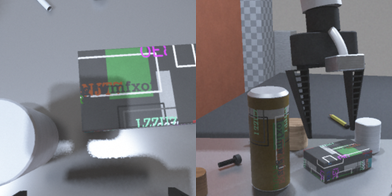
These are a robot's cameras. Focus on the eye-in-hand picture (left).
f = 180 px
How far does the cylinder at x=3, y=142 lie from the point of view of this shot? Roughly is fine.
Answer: About 85 millimetres.
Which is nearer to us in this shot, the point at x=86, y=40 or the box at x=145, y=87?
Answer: The box at x=145, y=87.
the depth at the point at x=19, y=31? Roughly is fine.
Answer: About 155 millimetres.
